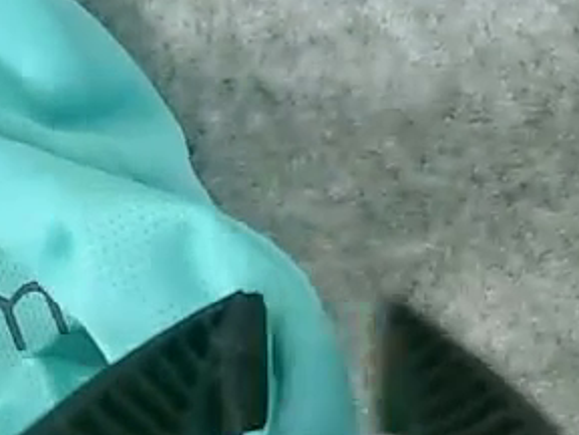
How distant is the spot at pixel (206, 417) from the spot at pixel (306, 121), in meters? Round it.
0.08 meters.

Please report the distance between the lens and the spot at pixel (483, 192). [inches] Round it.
7 inches.

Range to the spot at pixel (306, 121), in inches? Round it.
7 inches.

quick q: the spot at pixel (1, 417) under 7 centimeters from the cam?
No.

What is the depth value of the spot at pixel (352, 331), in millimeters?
196 millimeters.

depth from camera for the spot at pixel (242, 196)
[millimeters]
185 millimeters.

